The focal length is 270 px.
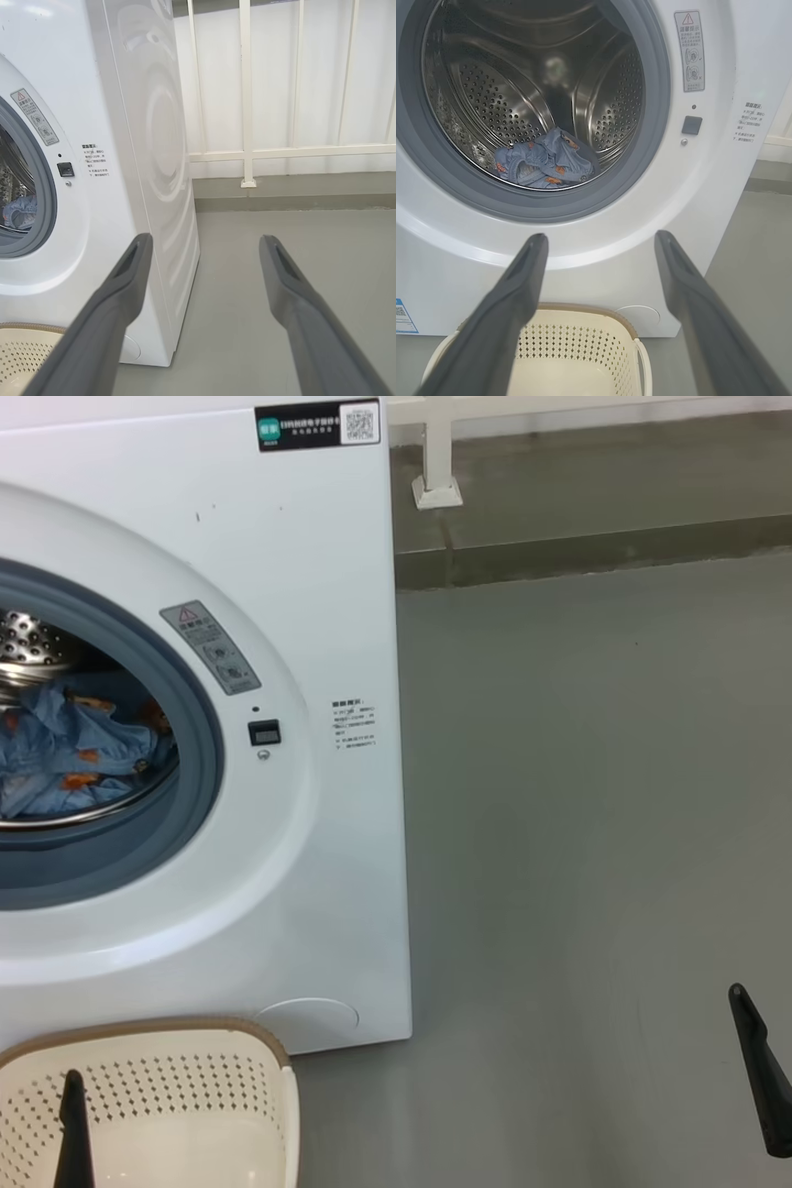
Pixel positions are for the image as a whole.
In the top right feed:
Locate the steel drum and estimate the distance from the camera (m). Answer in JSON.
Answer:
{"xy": [552, 63], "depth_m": 0.574}

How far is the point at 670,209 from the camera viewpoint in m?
0.375

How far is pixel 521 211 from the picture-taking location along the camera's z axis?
38.8 centimetres

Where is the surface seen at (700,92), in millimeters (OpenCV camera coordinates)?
(123, -121, 300)

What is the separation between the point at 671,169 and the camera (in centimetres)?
35.2

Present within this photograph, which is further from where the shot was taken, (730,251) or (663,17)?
(730,251)

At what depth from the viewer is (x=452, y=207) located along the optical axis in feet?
1.225

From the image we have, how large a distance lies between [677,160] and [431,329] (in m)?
0.511

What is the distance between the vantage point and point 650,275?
436mm

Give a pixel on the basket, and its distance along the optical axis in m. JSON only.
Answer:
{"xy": [572, 343], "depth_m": 0.489}

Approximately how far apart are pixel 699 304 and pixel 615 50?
0.570m

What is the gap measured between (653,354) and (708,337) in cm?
55.5

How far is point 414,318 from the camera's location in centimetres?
47.2

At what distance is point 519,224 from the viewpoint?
39.8 cm

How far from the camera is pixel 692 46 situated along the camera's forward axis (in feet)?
0.897

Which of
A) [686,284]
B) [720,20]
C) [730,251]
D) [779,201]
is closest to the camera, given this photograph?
[686,284]

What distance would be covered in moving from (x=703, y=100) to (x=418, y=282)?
1.583 ft

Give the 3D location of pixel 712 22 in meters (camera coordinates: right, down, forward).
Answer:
(0.120, -0.177, 0.257)

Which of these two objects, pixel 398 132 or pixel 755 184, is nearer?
pixel 398 132
